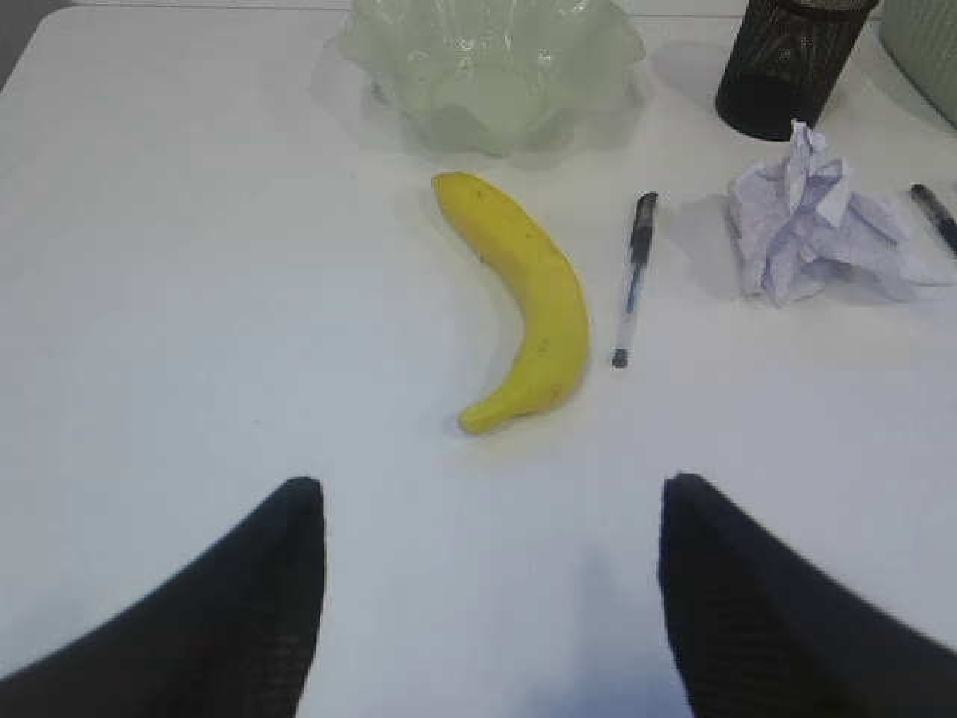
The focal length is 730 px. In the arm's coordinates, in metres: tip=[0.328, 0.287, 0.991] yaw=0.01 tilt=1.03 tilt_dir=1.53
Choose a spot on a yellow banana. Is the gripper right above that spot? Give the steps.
Yellow banana: pixel (533, 307)
Spot straight below the gripper: below the image
Offset right in the image ≈ 0.044 m
Offset up in the image ≈ 0.216 m
Image right, in the arm's axes = (cos(yaw), sin(yaw)) = (cos(0.01), sin(0.01)) = (1.000, 0.010)
Image up, in the arm's axes = (-sin(yaw), cos(yaw)) = (-0.010, 1.000)
Move = offset right × image right + offset up × image up = 0.044 × (1.000, 0.010) + 0.216 × (-0.010, 1.000) = (0.042, 0.216) m
New position = tip + move = (0.328, 0.287) + (0.042, 0.216) = (0.370, 0.503) m
Distance to move = √(0.042² + 0.216²) = 0.220 m
Lined up (within 0.02 m)? 0.220 ≥ 0.02, so no
